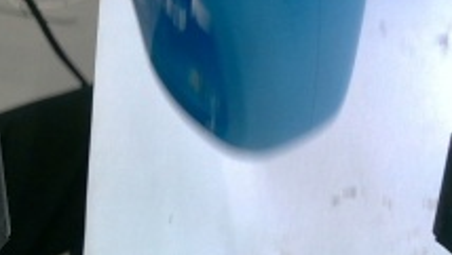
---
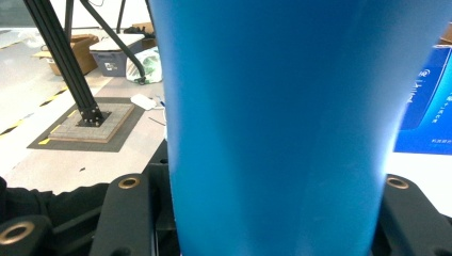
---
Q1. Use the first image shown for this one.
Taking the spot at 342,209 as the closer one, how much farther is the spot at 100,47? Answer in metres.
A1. 0.093 m

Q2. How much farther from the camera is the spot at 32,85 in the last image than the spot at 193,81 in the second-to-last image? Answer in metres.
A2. 2.288 m

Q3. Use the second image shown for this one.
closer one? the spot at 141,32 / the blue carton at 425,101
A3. the blue carton at 425,101

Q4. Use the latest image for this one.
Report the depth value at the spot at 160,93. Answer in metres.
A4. 2.049 m

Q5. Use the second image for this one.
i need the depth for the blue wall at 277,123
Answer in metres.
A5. 0.041 m

